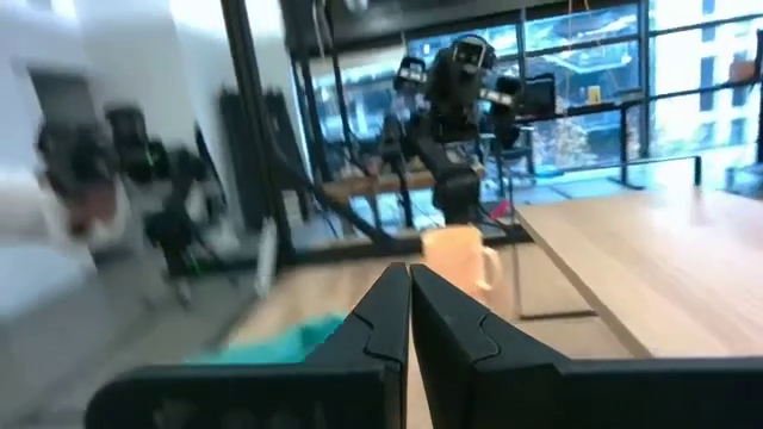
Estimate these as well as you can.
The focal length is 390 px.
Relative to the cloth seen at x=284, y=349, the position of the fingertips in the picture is higher.
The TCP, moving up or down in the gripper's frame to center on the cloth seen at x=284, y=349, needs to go 25 centimeters down.
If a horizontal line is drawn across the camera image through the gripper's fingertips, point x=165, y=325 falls below it.
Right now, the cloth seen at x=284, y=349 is 39 centimeters from the gripper tips.
